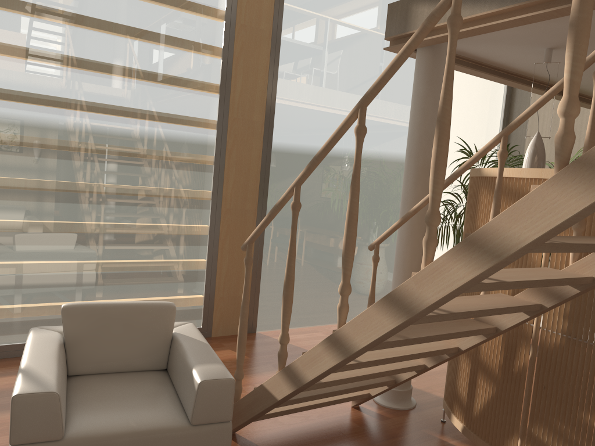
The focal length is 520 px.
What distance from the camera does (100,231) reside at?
400 cm

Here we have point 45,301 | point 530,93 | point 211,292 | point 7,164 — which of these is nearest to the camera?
point 7,164

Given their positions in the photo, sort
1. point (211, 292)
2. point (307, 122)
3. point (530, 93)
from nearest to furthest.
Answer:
point (211, 292)
point (307, 122)
point (530, 93)

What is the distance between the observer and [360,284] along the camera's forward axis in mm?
5564

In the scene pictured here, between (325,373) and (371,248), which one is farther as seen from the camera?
(371,248)

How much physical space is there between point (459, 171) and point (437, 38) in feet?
2.95

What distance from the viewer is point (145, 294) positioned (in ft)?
14.0

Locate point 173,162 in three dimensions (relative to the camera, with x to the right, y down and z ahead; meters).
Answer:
(-1.02, -0.50, 4.25)

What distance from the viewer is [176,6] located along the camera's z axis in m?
4.11

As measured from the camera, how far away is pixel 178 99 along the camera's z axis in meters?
4.21

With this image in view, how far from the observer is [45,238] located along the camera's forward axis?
12.4ft

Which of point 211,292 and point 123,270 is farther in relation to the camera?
point 211,292

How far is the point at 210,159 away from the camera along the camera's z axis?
4.43 m

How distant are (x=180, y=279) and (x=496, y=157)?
4.35 metres

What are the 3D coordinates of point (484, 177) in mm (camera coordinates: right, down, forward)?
(1077, -263, 2970)

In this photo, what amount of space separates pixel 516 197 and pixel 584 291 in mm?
641

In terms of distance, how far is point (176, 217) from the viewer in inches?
170

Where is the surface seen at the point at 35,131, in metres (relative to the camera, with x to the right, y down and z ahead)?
(-1.87, -0.65, 3.67)

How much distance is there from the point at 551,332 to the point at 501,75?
2376 mm

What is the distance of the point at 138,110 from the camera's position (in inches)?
159

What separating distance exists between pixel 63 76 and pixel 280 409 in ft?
9.10

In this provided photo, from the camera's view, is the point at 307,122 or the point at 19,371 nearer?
the point at 19,371

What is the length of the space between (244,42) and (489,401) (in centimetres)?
339
